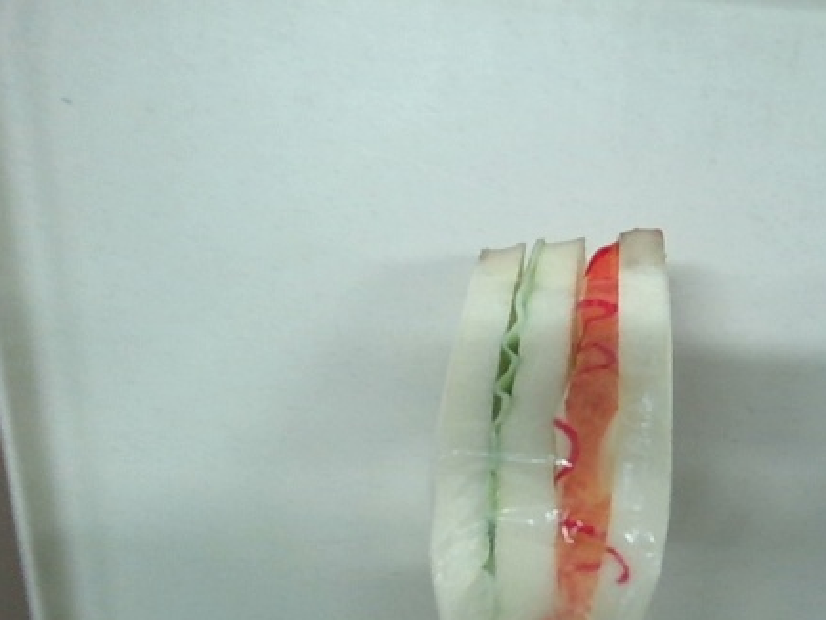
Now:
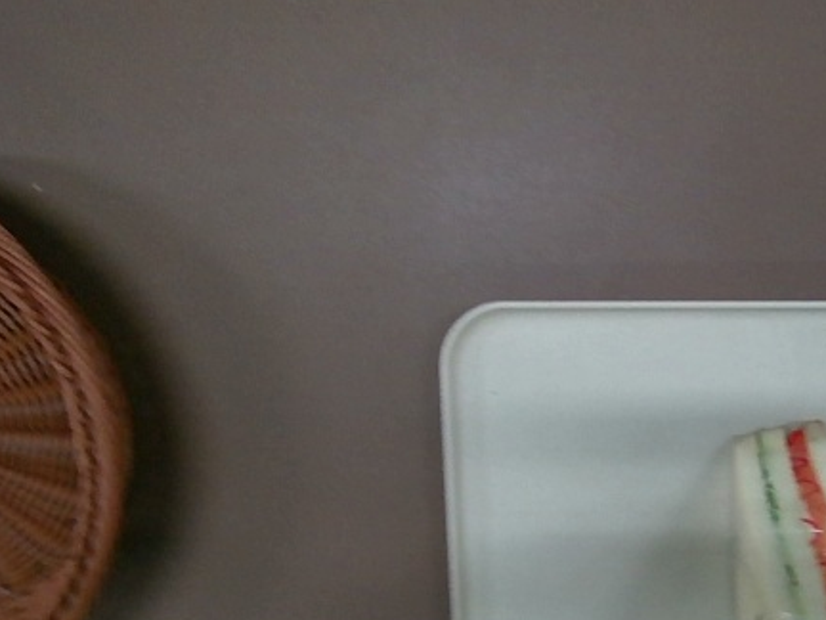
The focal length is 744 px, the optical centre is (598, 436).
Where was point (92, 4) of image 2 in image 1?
out of view
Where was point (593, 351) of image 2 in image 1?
[256, 31]
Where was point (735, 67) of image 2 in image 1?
out of view
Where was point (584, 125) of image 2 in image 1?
out of view
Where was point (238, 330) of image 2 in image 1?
out of view
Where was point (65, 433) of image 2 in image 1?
out of view
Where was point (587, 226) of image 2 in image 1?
out of view
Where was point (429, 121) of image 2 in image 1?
out of view
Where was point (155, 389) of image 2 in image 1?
out of view
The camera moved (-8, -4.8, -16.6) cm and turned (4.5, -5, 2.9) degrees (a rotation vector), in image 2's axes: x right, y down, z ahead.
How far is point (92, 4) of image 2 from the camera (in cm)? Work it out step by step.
Match in image 1: out of view, so can't triangulate
Depth by eye ≈ 36.5 cm
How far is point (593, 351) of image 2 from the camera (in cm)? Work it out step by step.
Match in image 1: (256, 31)
Lens distortion: small
Without the rotation = (256, 31) rotated by (-4.5, 5, -2.9) degrees = (326, 131)
Disparity in x = 326 - 593 = -267 px
Pixels from centre = 326 - 598 = -272 px
Depth = (focal length × move right - pixels from centre × move ahead) / disparity = (744 × (-8) - (-272) × (-16.6)) / (-267) = (-5952 - 4515.2) / (-267) = -10467.2 / (-267) = 39.2 cm
